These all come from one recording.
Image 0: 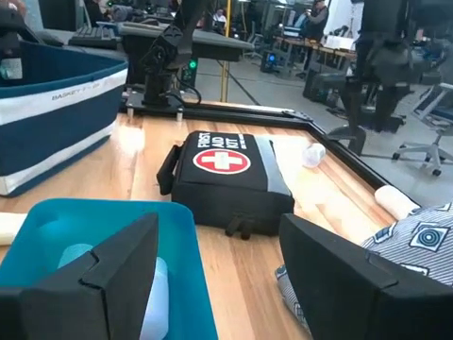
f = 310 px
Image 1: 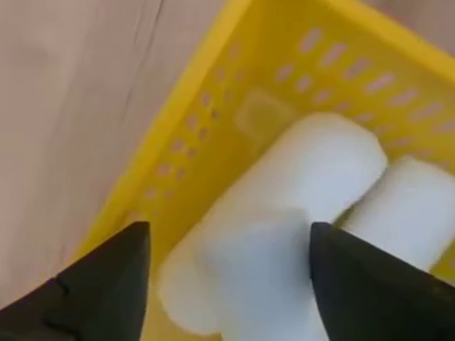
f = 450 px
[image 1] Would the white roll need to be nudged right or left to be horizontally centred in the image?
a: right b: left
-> b: left
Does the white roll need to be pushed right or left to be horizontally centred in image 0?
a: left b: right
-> a: left
